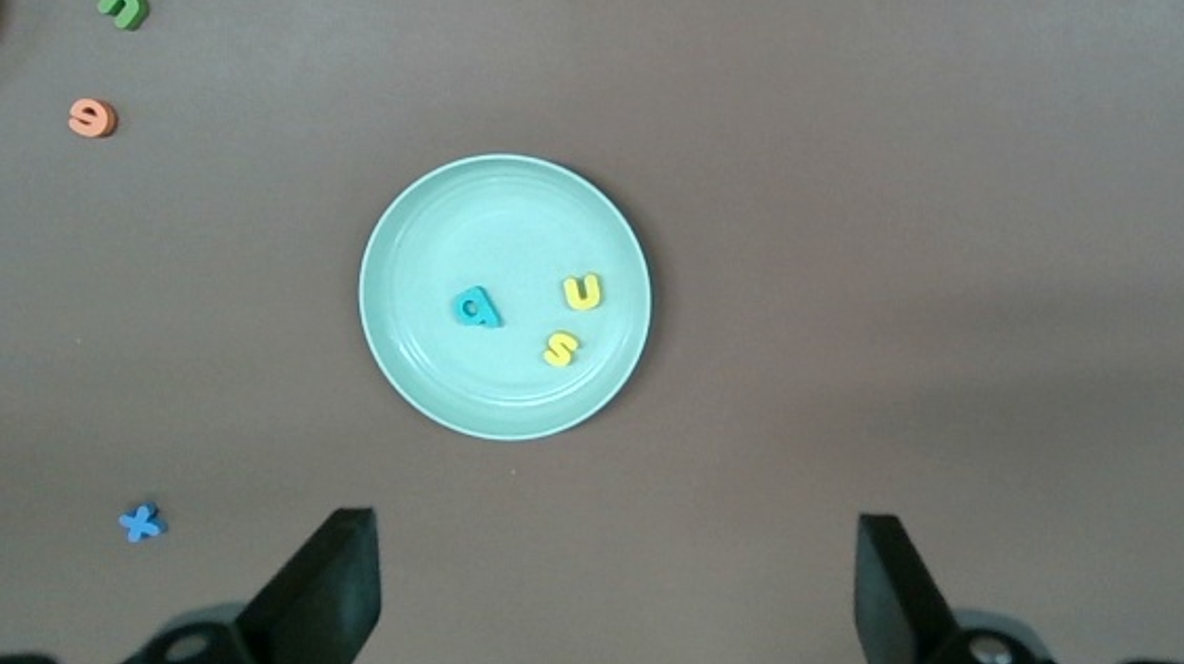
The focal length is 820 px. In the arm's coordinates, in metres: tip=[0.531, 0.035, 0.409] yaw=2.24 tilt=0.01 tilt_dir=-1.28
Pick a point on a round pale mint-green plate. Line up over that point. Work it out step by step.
Round pale mint-green plate: pixel (512, 227)
Going straight down, the gripper lands at: (664, 257)
Error right in the picture ≈ -0.105 m
Error up in the picture ≈ 0.022 m
Picture right, in the arm's axes = (cos(yaw), sin(yaw)) = (cos(2.24), sin(2.24)) = (-0.620, 0.784)
Picture up, in the arm's axes = (-sin(yaw), cos(yaw)) = (-0.784, -0.620)
Move = error right · picture right + error up · picture up = -0.105 · (-0.620, 0.784) + 0.022 · (-0.784, -0.620) = (0.048, -0.096) m
Goal = tip + move = (0.531, 0.035) + (0.048, -0.096) = (0.579, -0.061) m
Length of the move = √(0.048² + (-0.096)²) = 0.107 m
Lined up already (within 0.02 m)? 0.107 ≥ 0.02, so no
